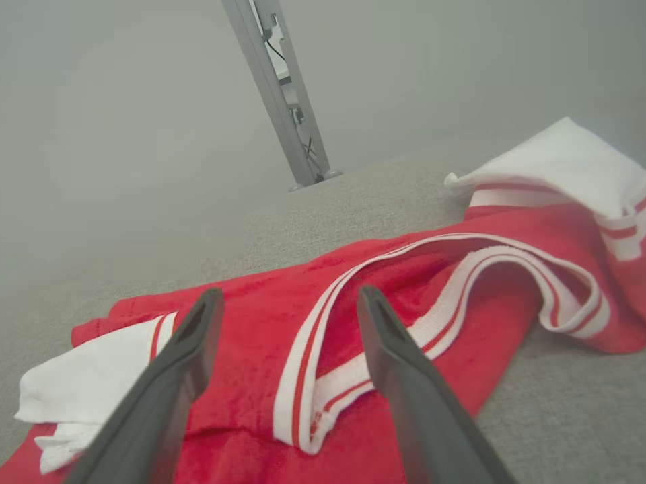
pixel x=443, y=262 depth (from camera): 0.167 meters
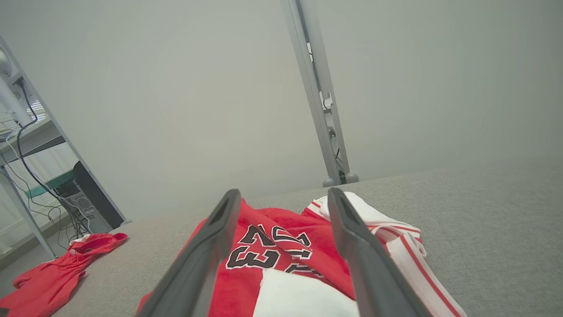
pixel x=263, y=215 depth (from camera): 0.336 meters
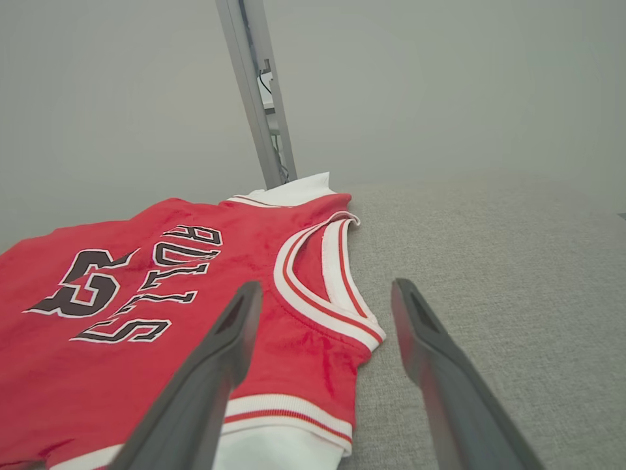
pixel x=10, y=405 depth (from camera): 0.191 meters
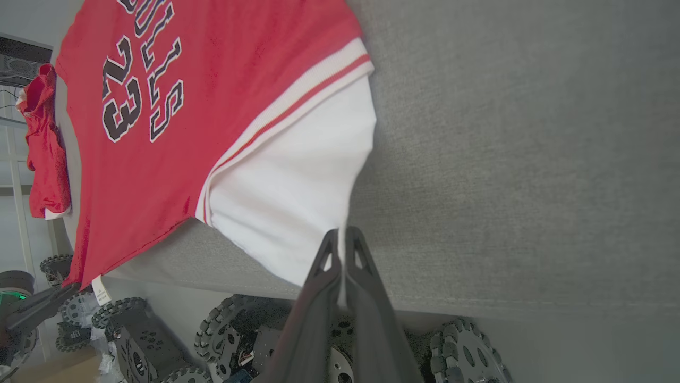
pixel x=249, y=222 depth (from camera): 0.161 meters
